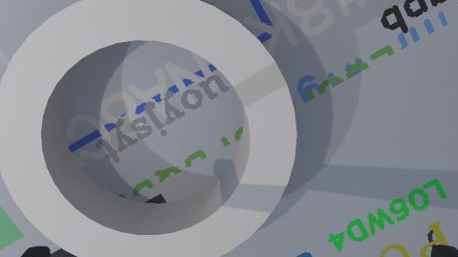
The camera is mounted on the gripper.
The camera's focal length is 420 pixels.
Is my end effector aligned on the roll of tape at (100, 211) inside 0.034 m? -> no
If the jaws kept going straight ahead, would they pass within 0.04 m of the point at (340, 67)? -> no
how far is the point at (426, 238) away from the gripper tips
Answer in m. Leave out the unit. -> 0.123
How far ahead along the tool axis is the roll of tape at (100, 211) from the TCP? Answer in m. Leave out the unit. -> 0.052
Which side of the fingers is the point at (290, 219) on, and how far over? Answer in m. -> right: 0.028
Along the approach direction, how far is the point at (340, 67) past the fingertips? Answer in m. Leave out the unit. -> 0.069
